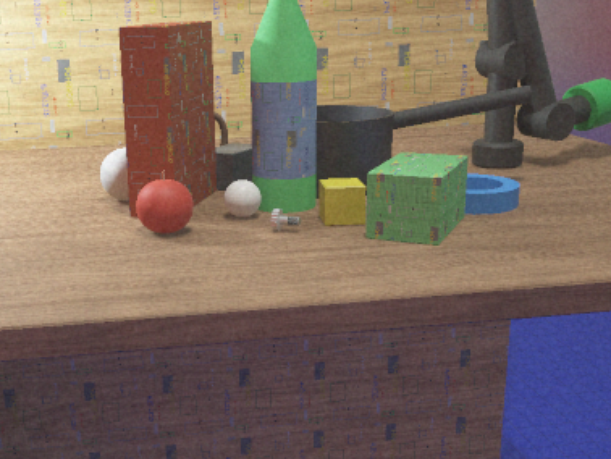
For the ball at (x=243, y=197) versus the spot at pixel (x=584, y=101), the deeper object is the spot at pixel (x=584, y=101).
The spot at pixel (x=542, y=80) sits 1199 mm from the camera.
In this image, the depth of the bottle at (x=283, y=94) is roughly 949 mm.
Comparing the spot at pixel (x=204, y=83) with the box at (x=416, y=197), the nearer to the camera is the box at (x=416, y=197).
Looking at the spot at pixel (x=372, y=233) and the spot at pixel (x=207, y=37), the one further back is the spot at pixel (x=207, y=37).
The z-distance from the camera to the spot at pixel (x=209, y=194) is 1072 mm.
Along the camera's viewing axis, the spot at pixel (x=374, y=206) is 867 mm out.
